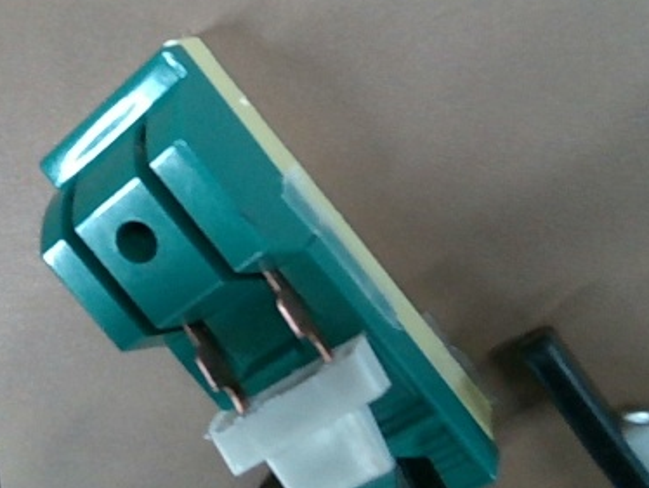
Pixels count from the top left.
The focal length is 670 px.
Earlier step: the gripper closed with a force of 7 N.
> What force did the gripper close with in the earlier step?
The gripper closed with a force of 7 N.
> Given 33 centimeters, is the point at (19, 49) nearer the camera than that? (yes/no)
yes
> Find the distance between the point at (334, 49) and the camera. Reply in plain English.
The camera sees the point at (334, 49) at a depth of 15.4 centimeters.
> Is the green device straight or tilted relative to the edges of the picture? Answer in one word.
Tilted
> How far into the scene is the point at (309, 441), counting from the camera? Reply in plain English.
Looking through the camera, the point at (309, 441) is about 13.6 centimeters away.
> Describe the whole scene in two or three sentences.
A glossy green device with a cream edge rests on a plain brown surface. Two thin brownish strips link its green body to a white piece at the bottom of the view. Part of a dark, bar-shaped object shows at the lower right.
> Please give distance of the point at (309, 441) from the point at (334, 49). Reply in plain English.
distance from the point at (309, 441) to the point at (334, 49) is roughly 8.6 centimeters
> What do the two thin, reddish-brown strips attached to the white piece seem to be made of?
Metal, probably copper
